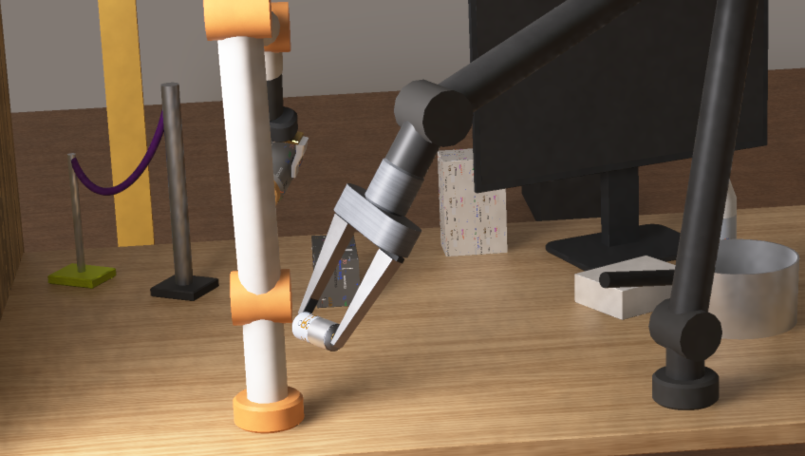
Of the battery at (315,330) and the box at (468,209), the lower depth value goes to the battery.
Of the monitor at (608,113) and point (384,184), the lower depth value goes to point (384,184).
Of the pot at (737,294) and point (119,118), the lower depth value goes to the pot at (737,294).
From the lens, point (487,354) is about 9.4 feet away.
